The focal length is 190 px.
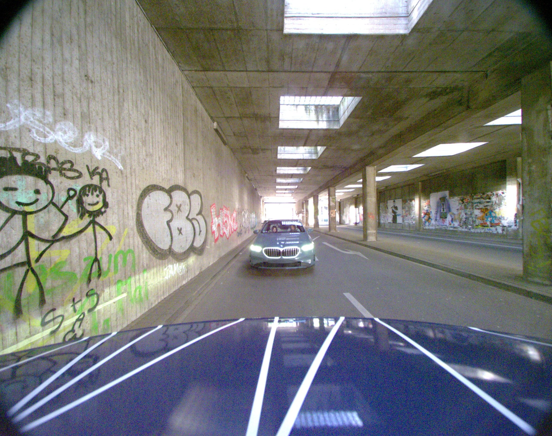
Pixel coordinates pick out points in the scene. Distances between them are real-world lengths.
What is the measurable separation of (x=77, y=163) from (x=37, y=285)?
1256 millimetres

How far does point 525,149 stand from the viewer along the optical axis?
12.4 ft

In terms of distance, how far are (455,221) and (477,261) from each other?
34.0 feet

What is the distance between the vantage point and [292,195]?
28.4m

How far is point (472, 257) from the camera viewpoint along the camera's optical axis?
7.21 metres

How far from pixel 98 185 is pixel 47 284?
1170 mm

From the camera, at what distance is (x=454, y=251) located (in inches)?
332

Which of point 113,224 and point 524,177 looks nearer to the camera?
point 113,224

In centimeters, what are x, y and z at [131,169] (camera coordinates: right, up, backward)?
(-219, 76, -292)

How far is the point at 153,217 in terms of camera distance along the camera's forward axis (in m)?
3.40

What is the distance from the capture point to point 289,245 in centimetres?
542

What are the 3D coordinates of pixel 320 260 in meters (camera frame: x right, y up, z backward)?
(1.66, -1.54, -7.39)

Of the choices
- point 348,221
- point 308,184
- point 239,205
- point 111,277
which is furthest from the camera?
point 348,221

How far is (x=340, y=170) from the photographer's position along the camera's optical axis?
1331 centimetres

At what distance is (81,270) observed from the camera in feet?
6.99

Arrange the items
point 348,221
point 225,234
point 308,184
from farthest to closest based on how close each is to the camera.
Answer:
1. point 348,221
2. point 308,184
3. point 225,234

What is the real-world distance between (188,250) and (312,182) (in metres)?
15.0

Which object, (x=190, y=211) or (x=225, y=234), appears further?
(x=225, y=234)

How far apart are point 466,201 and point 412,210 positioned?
216 inches

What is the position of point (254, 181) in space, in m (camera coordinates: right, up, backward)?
(-2.03, 3.47, -17.32)

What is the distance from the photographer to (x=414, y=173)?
15.3 metres

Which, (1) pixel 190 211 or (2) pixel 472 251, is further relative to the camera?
(2) pixel 472 251

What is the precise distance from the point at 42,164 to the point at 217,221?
5341mm
